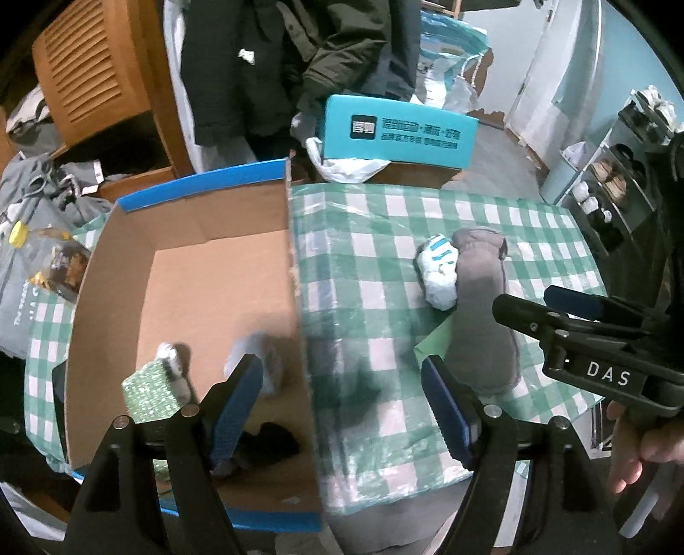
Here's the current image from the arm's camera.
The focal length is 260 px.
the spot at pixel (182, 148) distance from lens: 584 mm
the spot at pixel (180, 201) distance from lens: 249 mm
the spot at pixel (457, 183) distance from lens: 990 mm
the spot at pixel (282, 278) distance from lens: 302 mm
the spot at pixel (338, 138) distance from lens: 455 mm
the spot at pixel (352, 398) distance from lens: 242 mm
